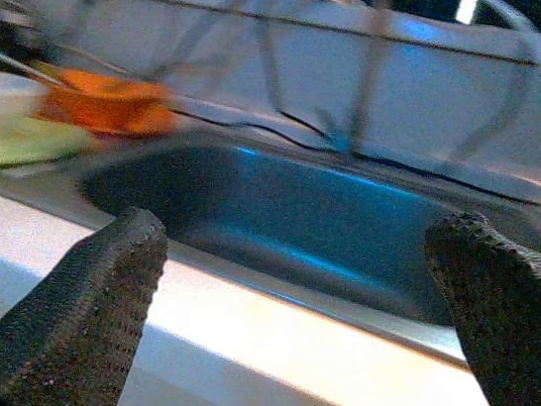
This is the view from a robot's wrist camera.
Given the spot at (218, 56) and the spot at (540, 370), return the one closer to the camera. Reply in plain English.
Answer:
Between the spot at (218, 56) and the spot at (540, 370), the lens is nearest to the spot at (540, 370).
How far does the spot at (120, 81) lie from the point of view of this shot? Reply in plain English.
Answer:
The spot at (120, 81) appears at a camera distance of 67.4 cm.
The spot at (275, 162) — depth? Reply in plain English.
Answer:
The camera's distance to the spot at (275, 162) comes out to 63.8 cm.
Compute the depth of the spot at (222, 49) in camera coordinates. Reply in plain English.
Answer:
The photo places the spot at (222, 49) at a depth of 70.4 cm.
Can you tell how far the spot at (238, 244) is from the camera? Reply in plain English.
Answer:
Looking through the camera, the spot at (238, 244) is about 67.6 cm away.
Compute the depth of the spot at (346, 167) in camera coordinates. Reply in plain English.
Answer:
From the lens, the spot at (346, 167) is about 63.6 cm away.
